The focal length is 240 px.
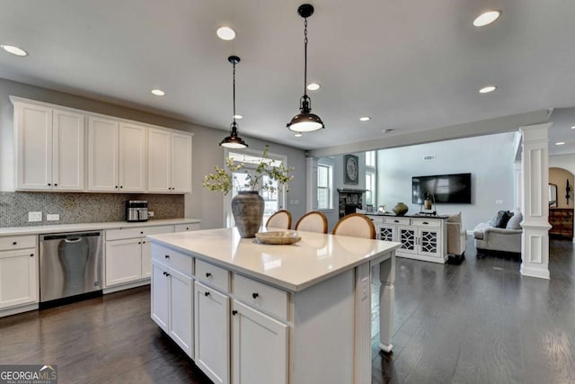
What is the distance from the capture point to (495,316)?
2.57 m

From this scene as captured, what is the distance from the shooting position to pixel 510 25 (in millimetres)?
1861

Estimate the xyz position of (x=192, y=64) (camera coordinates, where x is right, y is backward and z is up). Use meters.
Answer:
(-0.95, -2.45, 1.28)

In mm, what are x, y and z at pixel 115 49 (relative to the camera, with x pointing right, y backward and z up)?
(-1541, -2186, 1280)

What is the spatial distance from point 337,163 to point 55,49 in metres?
6.96

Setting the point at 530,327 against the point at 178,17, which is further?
the point at 530,327

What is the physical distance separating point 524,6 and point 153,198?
4.70m

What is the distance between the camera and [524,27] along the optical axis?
6.16 feet

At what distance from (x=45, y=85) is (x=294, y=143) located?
4290 mm

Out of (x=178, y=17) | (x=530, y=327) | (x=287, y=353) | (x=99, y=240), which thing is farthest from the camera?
(x=99, y=240)

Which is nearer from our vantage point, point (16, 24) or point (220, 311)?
point (220, 311)

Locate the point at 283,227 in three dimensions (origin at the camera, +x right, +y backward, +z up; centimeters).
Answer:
(-5, -297, -43)

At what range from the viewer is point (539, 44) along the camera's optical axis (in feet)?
6.84

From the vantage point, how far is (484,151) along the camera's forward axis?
8.08 meters

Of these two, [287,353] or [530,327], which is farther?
[530,327]

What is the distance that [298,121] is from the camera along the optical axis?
184 centimetres

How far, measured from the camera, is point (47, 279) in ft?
8.93

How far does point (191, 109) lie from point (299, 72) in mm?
1945

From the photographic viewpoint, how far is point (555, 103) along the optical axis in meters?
3.36

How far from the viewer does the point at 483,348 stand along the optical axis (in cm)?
201

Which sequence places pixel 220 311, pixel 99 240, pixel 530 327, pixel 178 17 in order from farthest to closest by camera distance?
pixel 99 240 > pixel 530 327 > pixel 178 17 > pixel 220 311

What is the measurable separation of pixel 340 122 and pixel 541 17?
2.66m

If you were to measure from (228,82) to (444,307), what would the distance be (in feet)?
11.8
